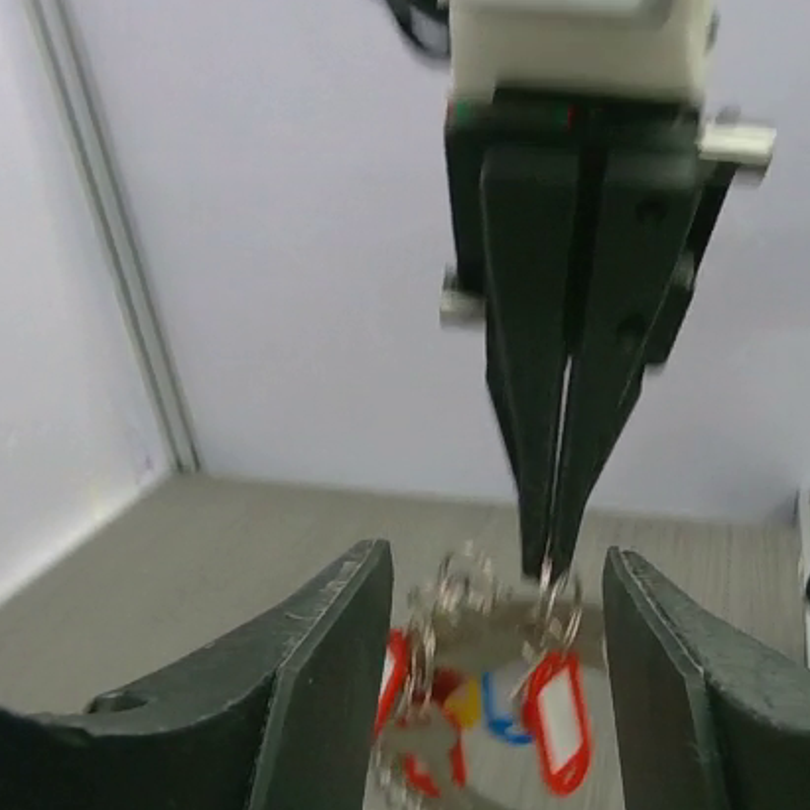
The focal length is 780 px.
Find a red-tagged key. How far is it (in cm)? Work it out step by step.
Position in the image: (554, 712)
Edges: (545, 658), (567, 794)
Size in pixels = sqrt((567 - 545)^2 + (794 - 658)^2) = 138 px
Real size ≈ 3.9 cm
Distance from the camera = focal length * real size / size in pixels = 780 * 3.9 / 138 = 22.0 cm
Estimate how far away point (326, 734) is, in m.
0.096
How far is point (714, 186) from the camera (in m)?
0.201
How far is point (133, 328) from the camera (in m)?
0.880
